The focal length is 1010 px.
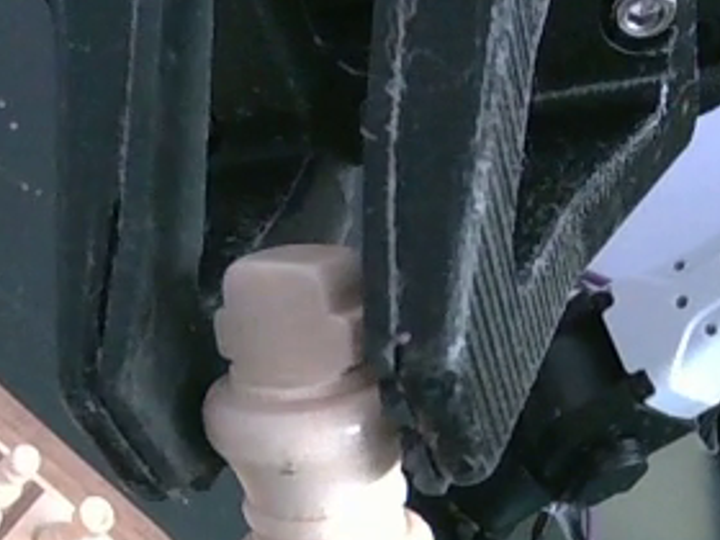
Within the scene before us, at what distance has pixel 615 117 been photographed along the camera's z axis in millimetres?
111

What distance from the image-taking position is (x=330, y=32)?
5.13 inches

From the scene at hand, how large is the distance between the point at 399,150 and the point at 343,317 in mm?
14

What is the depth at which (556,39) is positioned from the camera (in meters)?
0.113

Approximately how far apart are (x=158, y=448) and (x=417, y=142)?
0.028 m

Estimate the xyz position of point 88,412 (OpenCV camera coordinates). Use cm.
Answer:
(-1.8, 1.0, 6.8)

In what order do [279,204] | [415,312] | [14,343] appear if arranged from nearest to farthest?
[415,312]
[279,204]
[14,343]

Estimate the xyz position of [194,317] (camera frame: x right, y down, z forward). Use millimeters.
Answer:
(-13, 4, 79)

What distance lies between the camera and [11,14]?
1.845 ft

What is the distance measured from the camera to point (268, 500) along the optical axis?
0.075 m

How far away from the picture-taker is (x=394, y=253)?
65mm

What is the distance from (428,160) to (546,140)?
4.4 cm

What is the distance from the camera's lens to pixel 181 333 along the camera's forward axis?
0.250 feet

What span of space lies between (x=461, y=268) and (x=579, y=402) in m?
0.423

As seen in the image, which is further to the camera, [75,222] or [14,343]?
[14,343]

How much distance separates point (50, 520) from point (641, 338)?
10.52 inches

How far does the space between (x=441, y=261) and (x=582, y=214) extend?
0.118ft

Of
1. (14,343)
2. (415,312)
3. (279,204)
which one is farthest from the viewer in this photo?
(14,343)

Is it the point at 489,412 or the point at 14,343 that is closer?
the point at 489,412

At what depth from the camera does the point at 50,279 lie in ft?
1.532

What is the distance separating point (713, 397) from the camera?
1.492 feet

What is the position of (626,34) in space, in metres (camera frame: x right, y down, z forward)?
(0.028, -0.025, 0.110)
